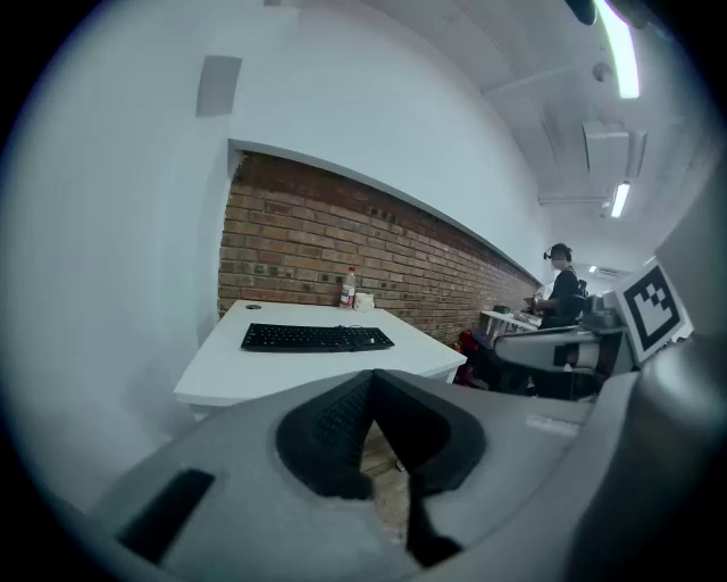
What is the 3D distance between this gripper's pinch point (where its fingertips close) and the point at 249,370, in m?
0.339

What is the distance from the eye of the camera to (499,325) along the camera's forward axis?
6.114 ft

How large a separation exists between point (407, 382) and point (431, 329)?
1379 millimetres

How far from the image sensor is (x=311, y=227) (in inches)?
30.44

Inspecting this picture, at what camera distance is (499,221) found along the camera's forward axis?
1336 millimetres

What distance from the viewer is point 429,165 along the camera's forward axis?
0.821 meters

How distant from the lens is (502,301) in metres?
2.061

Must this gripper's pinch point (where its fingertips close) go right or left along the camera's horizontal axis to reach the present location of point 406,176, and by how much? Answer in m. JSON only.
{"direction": "right", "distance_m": 0.195}

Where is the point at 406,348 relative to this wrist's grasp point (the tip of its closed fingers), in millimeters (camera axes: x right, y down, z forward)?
(128, 150, 450)

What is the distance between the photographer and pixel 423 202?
0.880 metres

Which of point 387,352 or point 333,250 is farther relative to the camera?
point 333,250

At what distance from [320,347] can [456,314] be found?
142.0cm

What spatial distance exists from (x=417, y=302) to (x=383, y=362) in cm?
81.5

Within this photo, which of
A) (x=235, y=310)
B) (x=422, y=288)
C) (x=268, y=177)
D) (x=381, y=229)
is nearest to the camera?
(x=235, y=310)

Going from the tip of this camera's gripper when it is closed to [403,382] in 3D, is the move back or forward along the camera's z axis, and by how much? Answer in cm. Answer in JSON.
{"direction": "back", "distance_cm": 2.2}

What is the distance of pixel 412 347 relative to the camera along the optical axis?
22.84 inches

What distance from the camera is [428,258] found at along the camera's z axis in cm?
116.8

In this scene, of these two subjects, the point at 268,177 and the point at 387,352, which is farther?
the point at 268,177

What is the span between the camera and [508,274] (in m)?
2.001

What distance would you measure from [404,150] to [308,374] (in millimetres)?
1027

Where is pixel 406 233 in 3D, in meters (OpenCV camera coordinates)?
(0.249, -0.348, 1.032)

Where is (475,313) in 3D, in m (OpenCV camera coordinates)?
(1.188, 0.263, 1.678)

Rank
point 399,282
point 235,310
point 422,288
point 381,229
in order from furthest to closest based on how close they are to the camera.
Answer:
point 422,288 → point 399,282 → point 381,229 → point 235,310

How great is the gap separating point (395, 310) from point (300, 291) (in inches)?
24.28

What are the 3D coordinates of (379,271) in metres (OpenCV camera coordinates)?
(0.080, -0.106, 0.997)

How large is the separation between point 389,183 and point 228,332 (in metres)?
0.878

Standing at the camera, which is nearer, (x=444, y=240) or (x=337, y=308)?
(x=337, y=308)
